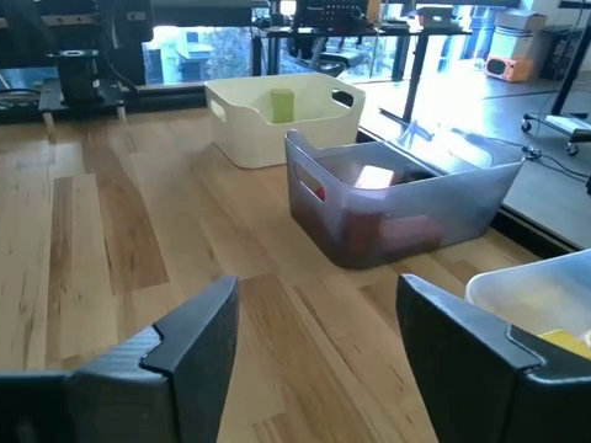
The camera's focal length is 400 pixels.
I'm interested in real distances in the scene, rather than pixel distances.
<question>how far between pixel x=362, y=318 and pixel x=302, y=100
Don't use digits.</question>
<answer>sixteen inches</answer>
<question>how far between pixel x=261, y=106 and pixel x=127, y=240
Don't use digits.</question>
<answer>twelve inches</answer>
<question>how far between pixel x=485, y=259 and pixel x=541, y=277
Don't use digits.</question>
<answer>six inches</answer>
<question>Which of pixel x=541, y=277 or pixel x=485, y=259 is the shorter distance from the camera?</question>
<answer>pixel x=541, y=277</answer>
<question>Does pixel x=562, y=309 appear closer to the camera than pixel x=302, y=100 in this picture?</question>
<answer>yes</answer>
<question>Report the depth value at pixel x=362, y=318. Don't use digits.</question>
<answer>twelve inches</answer>
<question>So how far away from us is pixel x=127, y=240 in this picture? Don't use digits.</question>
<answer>fourteen inches</answer>
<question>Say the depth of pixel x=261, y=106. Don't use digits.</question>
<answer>twenty-three inches</answer>
